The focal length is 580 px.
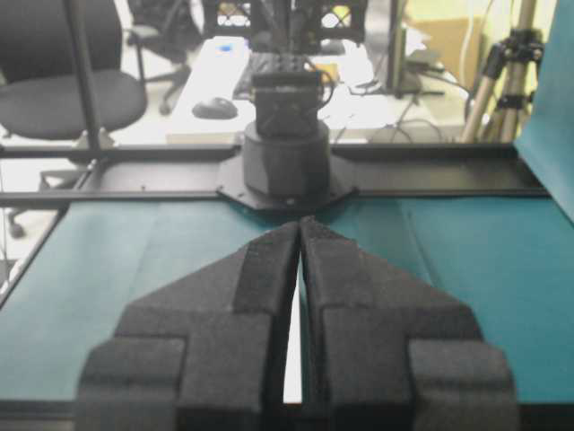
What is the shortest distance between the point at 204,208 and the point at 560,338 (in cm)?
33.0

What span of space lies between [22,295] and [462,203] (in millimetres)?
404

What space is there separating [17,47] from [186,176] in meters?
1.346

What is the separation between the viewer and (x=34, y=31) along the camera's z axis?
1.715 metres

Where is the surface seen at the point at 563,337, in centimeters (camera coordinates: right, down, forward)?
(19.3, 7.8, 40.2)

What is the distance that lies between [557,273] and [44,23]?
65.98 inches

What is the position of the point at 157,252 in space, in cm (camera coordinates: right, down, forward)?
(-10.9, 2.5, 50.7)

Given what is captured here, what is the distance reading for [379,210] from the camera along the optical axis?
55.4cm

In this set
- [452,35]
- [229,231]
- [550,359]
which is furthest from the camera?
[452,35]

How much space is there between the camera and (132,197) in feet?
1.913

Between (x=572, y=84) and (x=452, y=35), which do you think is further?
(x=452, y=35)

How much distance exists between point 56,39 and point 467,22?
1804 mm

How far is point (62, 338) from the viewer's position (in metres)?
0.415

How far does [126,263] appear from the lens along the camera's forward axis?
1.616 feet

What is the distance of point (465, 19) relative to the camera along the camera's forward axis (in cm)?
264.1

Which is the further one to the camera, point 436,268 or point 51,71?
point 51,71

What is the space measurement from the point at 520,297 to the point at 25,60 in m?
1.704

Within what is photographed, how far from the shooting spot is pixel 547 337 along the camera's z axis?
0.402m

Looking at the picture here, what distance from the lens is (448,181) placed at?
62.4cm

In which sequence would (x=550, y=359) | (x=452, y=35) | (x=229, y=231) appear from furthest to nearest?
(x=452, y=35) → (x=229, y=231) → (x=550, y=359)

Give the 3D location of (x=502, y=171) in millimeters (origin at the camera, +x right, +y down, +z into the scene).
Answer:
(244, -59, 649)

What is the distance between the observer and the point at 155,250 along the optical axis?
0.509 m

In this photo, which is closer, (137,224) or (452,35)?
(137,224)
